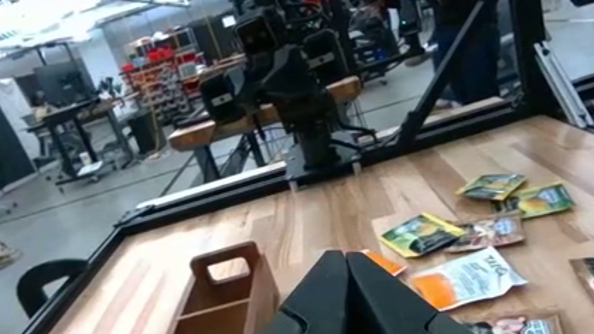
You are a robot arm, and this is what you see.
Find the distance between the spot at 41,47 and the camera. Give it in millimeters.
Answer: 4724 mm
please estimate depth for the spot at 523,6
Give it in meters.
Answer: 0.681 m
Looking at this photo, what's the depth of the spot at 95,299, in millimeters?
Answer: 593 mm
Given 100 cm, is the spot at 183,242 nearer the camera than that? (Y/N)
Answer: Y
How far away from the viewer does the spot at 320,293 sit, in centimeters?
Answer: 7.9 cm
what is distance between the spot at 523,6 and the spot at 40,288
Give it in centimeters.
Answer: 80.7 cm
